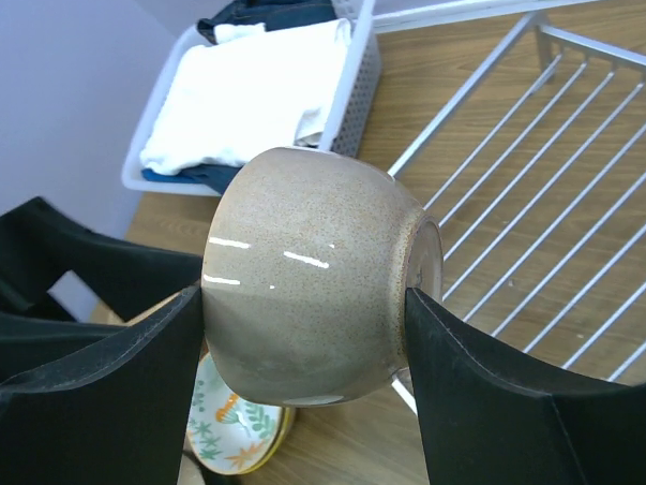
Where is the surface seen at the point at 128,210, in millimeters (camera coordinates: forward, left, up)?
(764, 356, 58)

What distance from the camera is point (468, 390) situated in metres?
0.08

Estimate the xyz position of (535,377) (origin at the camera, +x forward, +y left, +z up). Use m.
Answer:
(0.072, -0.036, -0.023)

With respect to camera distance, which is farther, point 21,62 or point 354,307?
point 21,62

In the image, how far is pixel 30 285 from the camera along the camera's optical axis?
23.7 cm

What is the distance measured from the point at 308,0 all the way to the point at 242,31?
0.09m

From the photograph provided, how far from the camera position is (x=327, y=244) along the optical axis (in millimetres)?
134

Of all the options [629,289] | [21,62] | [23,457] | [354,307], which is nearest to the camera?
[23,457]

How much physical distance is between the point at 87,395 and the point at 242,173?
9.5cm

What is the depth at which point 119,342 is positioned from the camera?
3.86 inches

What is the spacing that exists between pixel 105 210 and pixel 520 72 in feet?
2.20

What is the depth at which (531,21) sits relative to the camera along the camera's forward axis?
1.101 ft

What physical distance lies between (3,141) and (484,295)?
678 millimetres

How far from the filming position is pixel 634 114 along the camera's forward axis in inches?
13.94

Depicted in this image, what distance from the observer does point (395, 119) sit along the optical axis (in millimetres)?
489

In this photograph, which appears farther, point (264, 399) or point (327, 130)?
point (327, 130)

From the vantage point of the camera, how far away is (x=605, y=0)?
0.40m

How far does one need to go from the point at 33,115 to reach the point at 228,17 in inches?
13.50

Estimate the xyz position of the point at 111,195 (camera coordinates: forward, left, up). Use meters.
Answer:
(0.738, 0.373, 0.082)

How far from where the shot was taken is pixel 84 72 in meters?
0.67

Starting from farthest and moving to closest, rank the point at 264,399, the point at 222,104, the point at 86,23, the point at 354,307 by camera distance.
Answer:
the point at 86,23 > the point at 222,104 > the point at 264,399 > the point at 354,307

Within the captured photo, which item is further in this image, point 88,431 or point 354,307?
point 354,307
